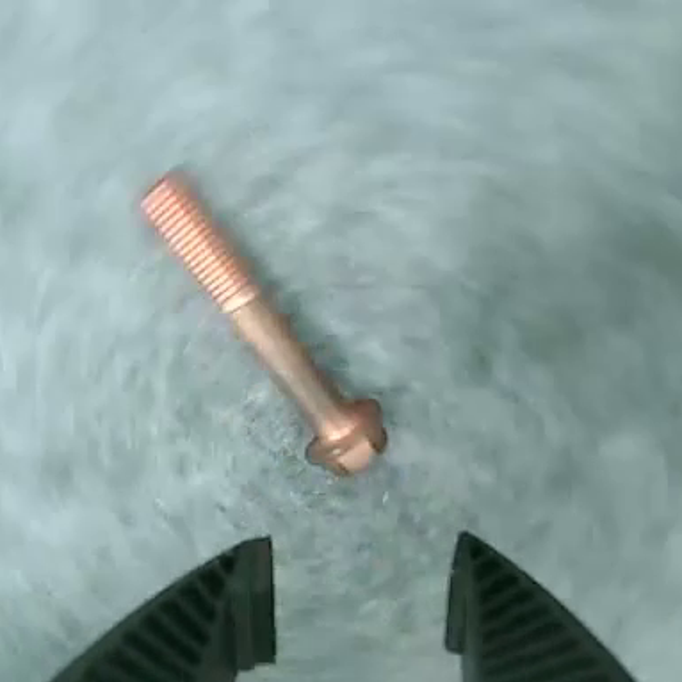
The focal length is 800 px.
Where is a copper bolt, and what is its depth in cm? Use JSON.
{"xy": [348, 444], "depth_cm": 18.4}
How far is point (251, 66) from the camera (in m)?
0.156
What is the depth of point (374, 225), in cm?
17.0
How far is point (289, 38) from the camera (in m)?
0.153
